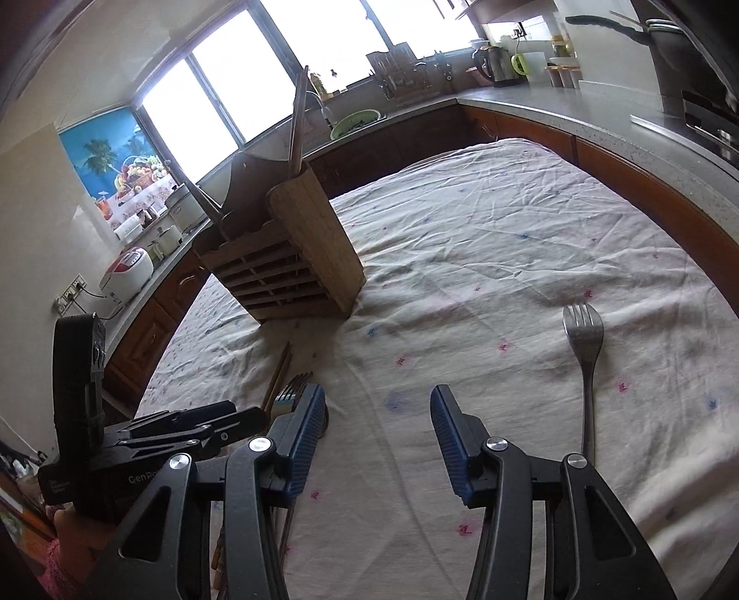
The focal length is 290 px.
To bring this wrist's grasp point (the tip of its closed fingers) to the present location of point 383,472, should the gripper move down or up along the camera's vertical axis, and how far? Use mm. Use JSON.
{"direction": "down", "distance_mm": 58}

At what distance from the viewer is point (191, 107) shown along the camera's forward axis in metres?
1.460

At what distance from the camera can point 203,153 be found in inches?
70.06

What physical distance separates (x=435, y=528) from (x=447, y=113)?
1.407 m

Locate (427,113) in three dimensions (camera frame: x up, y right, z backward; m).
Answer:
(0.923, 0.238, -1.037)

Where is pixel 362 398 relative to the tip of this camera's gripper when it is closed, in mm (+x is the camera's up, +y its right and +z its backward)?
(-22, -11, -72)

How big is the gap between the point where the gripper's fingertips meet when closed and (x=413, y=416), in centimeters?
5.8

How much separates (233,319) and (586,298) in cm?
42.6

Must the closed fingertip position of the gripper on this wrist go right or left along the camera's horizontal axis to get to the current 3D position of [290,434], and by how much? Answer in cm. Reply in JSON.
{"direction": "left", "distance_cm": 2.9}

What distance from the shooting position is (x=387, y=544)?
0.394 feet

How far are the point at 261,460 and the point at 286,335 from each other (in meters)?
0.236

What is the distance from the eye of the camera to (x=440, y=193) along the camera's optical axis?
15.02 inches

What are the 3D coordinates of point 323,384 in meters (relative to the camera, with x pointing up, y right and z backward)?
(-0.055, -0.042, -0.226)

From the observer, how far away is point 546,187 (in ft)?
0.915

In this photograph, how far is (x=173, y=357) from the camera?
411 millimetres

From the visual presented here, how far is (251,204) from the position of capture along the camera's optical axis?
0.802 feet

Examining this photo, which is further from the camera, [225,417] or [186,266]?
[186,266]

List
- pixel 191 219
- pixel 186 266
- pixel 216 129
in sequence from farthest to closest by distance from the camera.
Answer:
pixel 216 129 > pixel 191 219 > pixel 186 266

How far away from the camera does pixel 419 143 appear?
1.146 meters

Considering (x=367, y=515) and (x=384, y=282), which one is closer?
(x=367, y=515)

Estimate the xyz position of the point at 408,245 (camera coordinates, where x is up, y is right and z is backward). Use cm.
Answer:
(8.0, 3.8, -31.4)

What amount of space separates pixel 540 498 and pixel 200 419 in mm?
233

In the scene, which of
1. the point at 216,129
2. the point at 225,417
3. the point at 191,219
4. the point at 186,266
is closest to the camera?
the point at 225,417

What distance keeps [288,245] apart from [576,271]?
0.238 m

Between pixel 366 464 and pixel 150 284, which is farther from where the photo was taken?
pixel 150 284

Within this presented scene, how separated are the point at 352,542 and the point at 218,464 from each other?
0.109 m

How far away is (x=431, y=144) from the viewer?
1142mm
